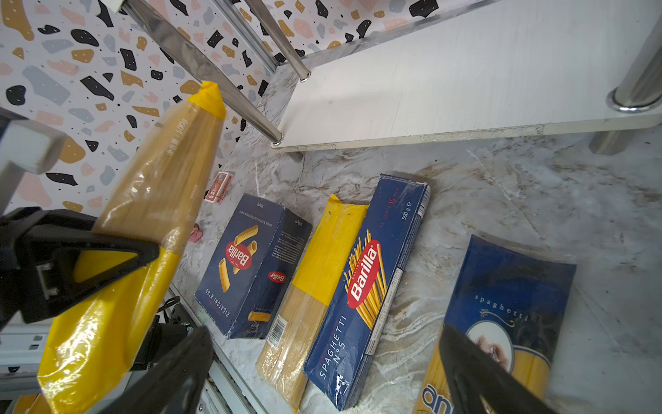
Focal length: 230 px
Prompt: In this picture, how far from the camera is pixel <464, 245>, in inches? Just the number.
Response: 10.9

Prompt: closer to camera: the long yellow-ended spaghetti bag @ <161, 172> or pixel <76, 196>?
Response: long yellow-ended spaghetti bag @ <161, 172>

Prompt: How far do you reckon the long yellow-ended spaghetti bag @ <161, 172> is from pixel <191, 131>, in inches? Just the number.
Response: 1.7

Prompt: What's the camera depth reading for pixel <425, 169>, in inches? Just the number.
Response: 13.5

Prompt: How far is it from pixel <305, 333> over to pixel <76, 196>, in inches? Just the number.
Response: 25.2

